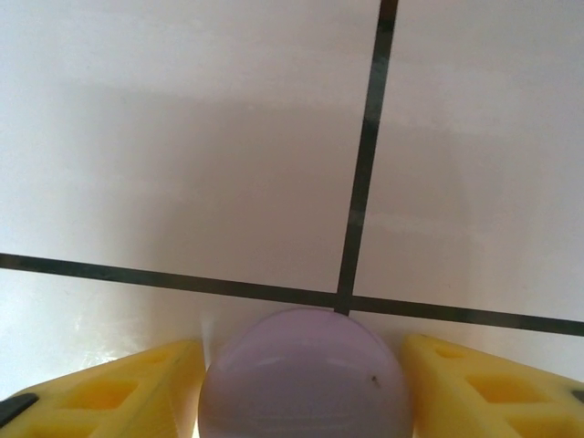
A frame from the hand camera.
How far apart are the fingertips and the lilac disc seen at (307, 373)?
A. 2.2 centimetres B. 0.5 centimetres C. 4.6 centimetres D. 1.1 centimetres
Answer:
A
